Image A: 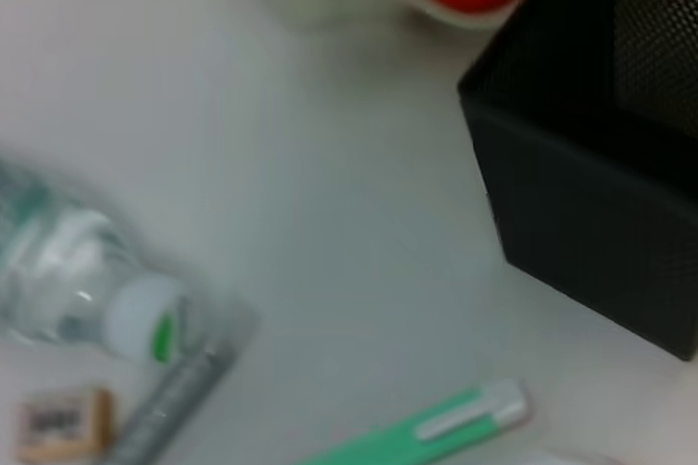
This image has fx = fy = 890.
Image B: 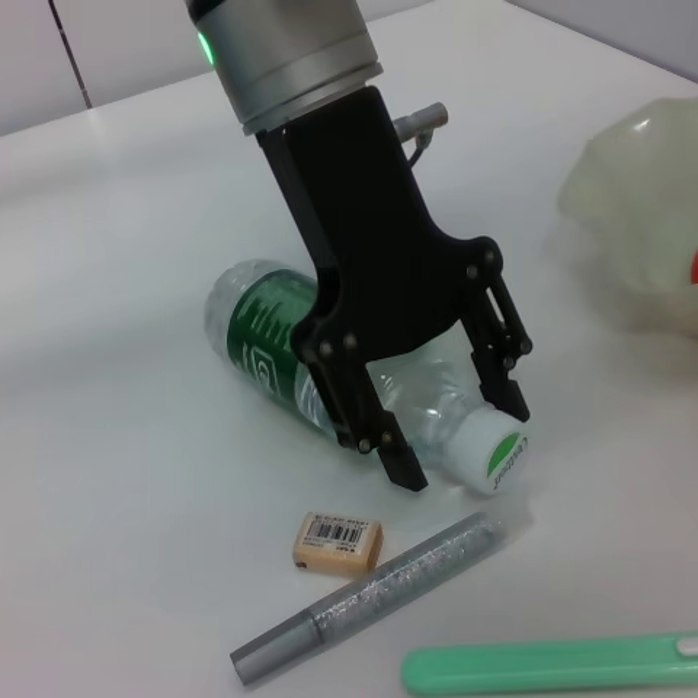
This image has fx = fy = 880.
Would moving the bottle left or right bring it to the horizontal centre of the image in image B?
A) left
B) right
A)
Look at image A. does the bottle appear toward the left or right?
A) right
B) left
B)
